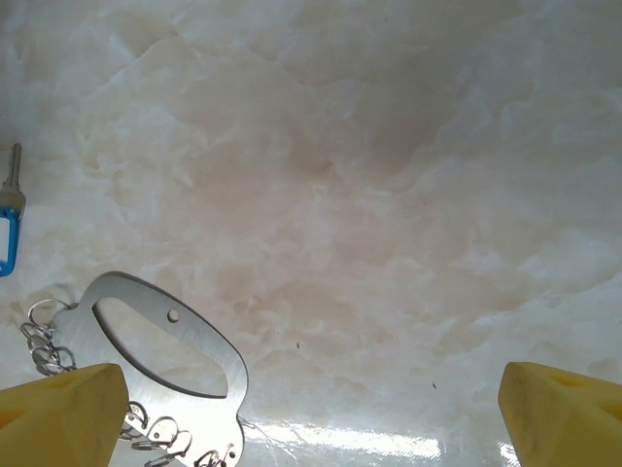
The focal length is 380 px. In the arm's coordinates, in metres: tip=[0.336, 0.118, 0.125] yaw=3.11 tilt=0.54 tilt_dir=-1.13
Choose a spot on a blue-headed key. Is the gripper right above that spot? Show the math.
Blue-headed key: at (12, 198)
Going straight down, the gripper lands at: (369, 308)
Offset right in the image ≈ -0.244 m
Offset up in the image ≈ 0.068 m
Image right, in the arm's axes = (cos(yaw), sin(yaw)) = (cos(3.11), sin(3.11)) = (-1.000, 0.032)
Image up, in the arm's axes = (-sin(yaw), cos(yaw)) = (-0.032, -1.000)
Move = offset right × image right + offset up × image up = -0.244 × (-1.000, 0.032) + 0.068 × (-0.032, -1.000) = (0.242, -0.076) m
New position = tip + move = (0.336, 0.118) + (0.242, -0.076) = (0.578, 0.042) m
Distance to move = √(0.242² + (-0.076)²) = 0.254 m
Lined up (within 0.02 m)? 0.254 ≥ 0.02, so no
